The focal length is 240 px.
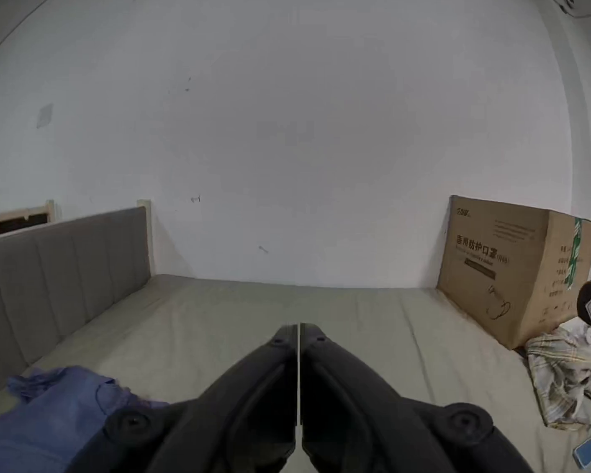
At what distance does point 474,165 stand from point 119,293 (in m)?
1.823

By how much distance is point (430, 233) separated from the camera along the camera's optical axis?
3.596 ft

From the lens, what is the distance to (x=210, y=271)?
114.1cm

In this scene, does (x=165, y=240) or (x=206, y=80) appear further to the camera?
(x=165, y=240)

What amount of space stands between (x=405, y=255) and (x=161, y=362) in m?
1.124

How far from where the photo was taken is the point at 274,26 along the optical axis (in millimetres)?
874

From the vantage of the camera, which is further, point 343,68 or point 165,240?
point 165,240

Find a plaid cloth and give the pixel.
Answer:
(560, 371)

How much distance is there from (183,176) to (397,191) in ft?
3.375

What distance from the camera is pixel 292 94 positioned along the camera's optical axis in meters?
0.963

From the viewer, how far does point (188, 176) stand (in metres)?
1.042

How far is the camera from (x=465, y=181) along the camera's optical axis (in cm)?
102.9

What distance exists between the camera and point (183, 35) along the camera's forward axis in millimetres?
867

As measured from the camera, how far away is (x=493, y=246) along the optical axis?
74.1cm

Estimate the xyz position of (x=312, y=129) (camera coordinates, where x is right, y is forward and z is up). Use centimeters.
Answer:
(7.4, 99.9, 48.2)

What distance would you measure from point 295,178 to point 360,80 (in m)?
0.573

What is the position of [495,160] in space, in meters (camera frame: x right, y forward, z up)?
(1.134, 0.988, 0.418)
